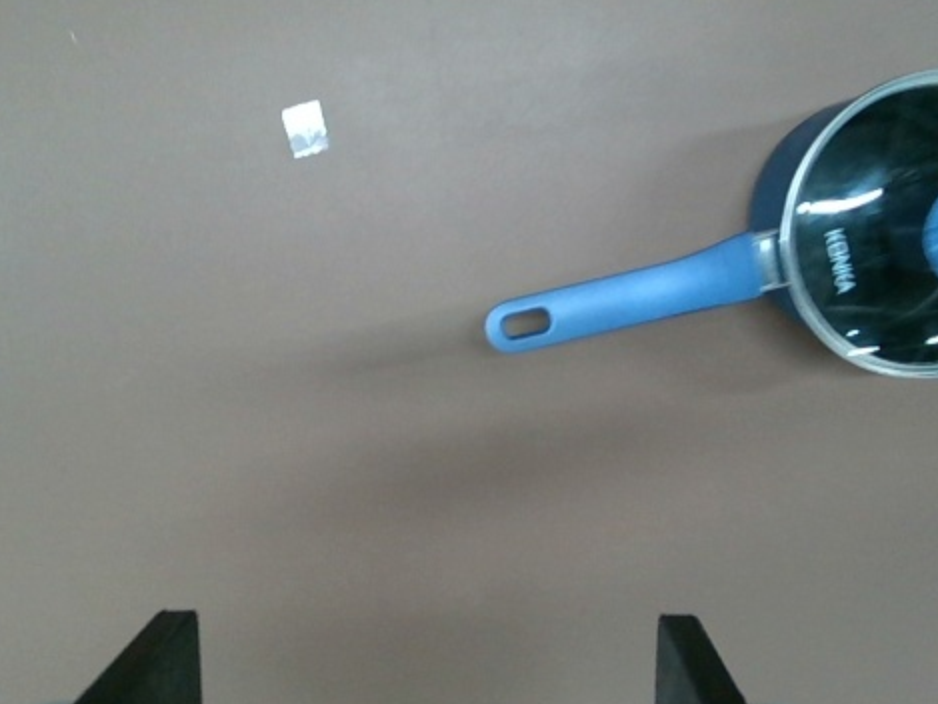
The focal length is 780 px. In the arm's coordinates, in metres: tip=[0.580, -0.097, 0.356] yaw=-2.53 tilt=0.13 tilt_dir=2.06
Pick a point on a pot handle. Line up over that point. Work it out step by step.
Pot handle: at (717, 277)
Spot straight below the gripper: (473, 311)
Offset right in the image ≈ 0.139 m
Offset up in the image ≈ 0.033 m
Image right, in the arm's axes = (cos(yaw), sin(yaw)) = (cos(-2.53), sin(-2.53)) = (-0.819, -0.574)
Image up, in the arm's axes = (-sin(yaw), cos(yaw)) = (0.574, -0.819)
Move = offset right * image right + offset up * image up = 0.139 * (-0.819, -0.574) + 0.033 * (0.574, -0.819) = (-0.095, -0.107) m
Target = tip + move = (0.580, -0.097) + (-0.095, -0.107) = (0.485, -0.204) m
Length of the move = sqrt((-0.095)^2 + (-0.107)^2) = 0.143 m
Lined up to begin with (within 0.02 m)? 0.143 >= 0.02, so no
